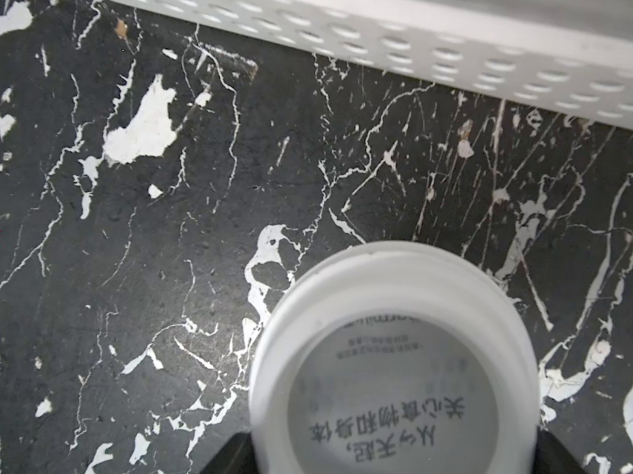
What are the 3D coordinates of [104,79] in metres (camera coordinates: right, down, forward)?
(-0.090, -0.065, 0.197)

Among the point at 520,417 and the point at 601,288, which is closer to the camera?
the point at 520,417

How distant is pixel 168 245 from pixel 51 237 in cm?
5.6

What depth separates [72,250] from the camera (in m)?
0.21

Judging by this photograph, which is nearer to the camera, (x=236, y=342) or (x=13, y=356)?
(x=236, y=342)

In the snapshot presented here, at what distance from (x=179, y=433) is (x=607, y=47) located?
0.21m

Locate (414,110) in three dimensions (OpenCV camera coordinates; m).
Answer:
(0.041, -0.049, 0.163)

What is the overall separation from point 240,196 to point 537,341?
14.0 centimetres

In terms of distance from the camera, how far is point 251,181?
18.4 cm

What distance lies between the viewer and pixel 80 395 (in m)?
0.21

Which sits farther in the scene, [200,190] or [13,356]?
[13,356]

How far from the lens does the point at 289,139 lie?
17.8 centimetres

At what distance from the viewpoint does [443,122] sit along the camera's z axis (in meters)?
0.16

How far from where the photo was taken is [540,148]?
15.1 centimetres

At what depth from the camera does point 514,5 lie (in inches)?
5.74

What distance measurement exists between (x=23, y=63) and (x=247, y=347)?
0.505 ft

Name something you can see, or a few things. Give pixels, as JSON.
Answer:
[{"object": "basket wall", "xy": [395, 35]}]

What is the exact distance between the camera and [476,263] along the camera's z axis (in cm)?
16.2
